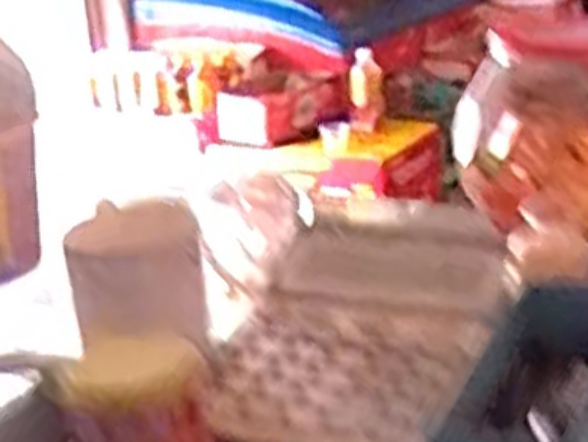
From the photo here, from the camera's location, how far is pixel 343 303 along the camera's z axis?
2.176 feet

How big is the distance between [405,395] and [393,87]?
2019 mm

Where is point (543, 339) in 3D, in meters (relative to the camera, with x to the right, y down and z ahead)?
(0.128, 0.061, 0.571)

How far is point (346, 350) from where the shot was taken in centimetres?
61.2

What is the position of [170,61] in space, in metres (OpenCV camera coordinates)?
(-0.270, -0.347, 2.447)

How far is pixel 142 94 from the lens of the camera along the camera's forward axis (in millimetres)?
2526

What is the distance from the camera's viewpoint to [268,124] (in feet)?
7.77

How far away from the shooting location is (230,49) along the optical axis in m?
2.49

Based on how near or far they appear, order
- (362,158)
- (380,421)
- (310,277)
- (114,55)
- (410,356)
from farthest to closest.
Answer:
(114,55)
(362,158)
(310,277)
(410,356)
(380,421)

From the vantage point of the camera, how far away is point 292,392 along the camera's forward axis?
583mm

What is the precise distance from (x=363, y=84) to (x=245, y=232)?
1616 mm

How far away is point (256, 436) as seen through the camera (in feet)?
1.83

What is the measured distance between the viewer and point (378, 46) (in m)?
2.66

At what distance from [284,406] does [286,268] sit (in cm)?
14.6

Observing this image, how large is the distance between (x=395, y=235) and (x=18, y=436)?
26.8cm

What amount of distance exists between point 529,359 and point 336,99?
1868mm

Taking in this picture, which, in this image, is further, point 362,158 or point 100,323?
point 362,158

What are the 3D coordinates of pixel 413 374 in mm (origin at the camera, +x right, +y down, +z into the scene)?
(63, 81, 586)

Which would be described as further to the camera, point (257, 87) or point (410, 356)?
point (257, 87)

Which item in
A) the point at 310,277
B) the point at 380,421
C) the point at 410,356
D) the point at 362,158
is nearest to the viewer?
the point at 380,421

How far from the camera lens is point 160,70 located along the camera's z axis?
2.47 metres

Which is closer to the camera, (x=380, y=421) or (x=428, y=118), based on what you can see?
(x=380, y=421)

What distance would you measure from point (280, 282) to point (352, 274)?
0.05 metres
